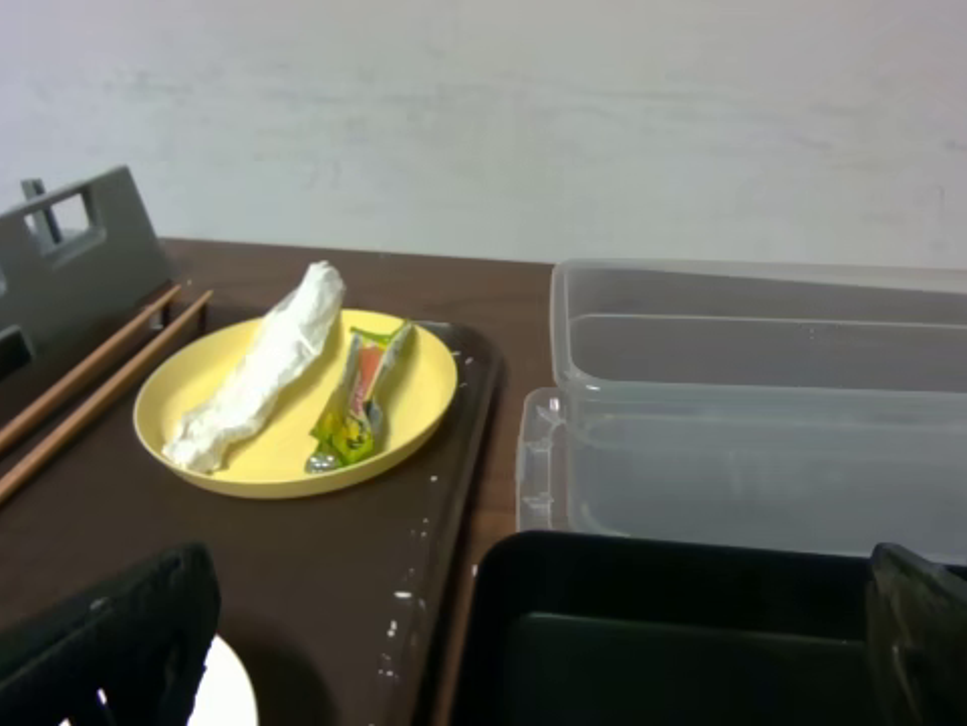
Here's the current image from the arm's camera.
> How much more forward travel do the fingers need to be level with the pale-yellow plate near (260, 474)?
21.9 cm
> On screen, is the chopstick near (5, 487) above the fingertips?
yes
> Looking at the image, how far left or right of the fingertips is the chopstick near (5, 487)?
left 26.8 cm
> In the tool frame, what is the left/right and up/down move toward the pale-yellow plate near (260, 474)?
left 14.6 cm, down 13.0 cm
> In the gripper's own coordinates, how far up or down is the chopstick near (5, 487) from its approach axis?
down 12.4 cm
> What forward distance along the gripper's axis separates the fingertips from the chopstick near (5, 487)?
19.9 cm
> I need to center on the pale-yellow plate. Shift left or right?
left
